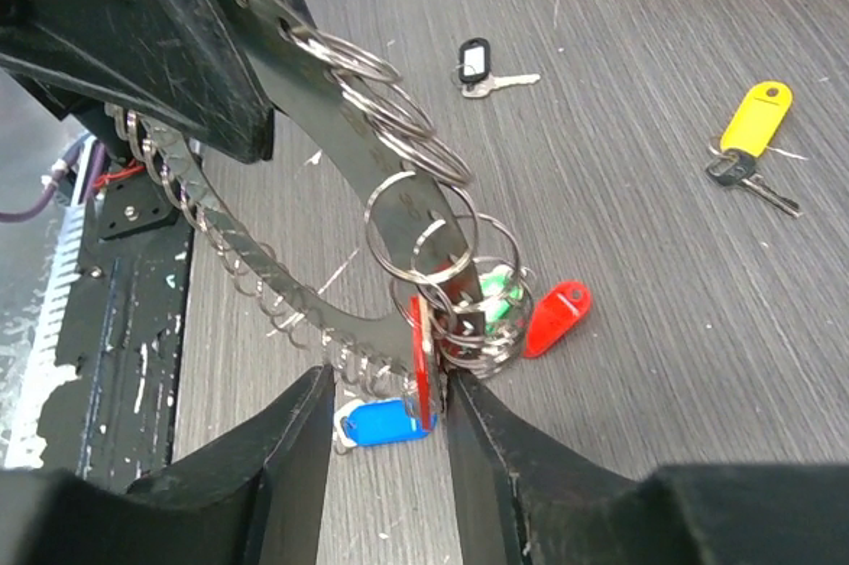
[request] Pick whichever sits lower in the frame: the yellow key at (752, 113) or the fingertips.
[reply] the fingertips
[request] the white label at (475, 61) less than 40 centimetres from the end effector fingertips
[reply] yes
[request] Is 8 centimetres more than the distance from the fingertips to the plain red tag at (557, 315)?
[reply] no
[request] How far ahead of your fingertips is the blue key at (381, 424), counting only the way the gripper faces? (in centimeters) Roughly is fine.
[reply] 6 centimetres
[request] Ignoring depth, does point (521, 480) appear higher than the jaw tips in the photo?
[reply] no
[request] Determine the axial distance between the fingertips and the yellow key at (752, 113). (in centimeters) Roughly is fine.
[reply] 20 centimetres
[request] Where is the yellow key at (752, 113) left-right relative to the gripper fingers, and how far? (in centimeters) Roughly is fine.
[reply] right 20 centimetres
